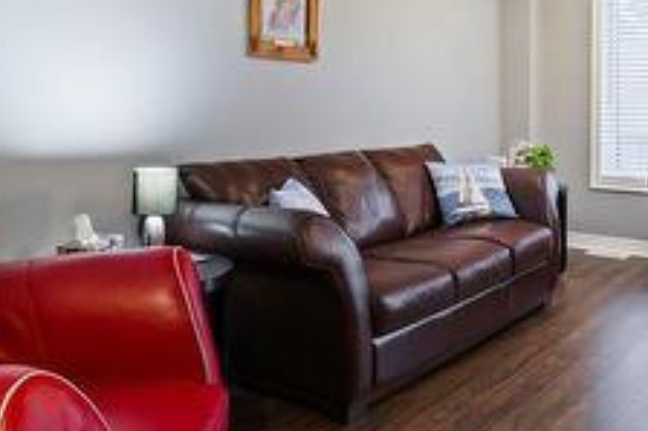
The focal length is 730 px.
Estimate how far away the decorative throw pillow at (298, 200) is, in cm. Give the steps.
Opposite edges: (268, 202), (329, 213)
Actual size ≈ 26.2 cm
Size in the image = sqrt((329 - 268)^2 + (213 - 202)^2) = 62 px
Distance = focal length * actual size / size in the image = 730 * 26.2 / 62 = 308.5 cm
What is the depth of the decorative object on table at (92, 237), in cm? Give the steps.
Opposite edges: (54, 248), (126, 243)
Actual size ≈ 24.2 cm
Size in the image = sqrt((126 - 54)^2 + (248 - 243)^2) = 72 px
Distance = focal length * actual size / size in the image = 730 * 24.2 / 72 = 245.4 cm
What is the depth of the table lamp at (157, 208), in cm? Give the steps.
Opposite edges: (155, 165), (155, 245)
Actual size ≈ 30.4 cm
Size in the image = 245 - 165 = 80 px
Distance = focal length * actual size / size in the image = 730 * 30.4 / 80 = 277.4 cm
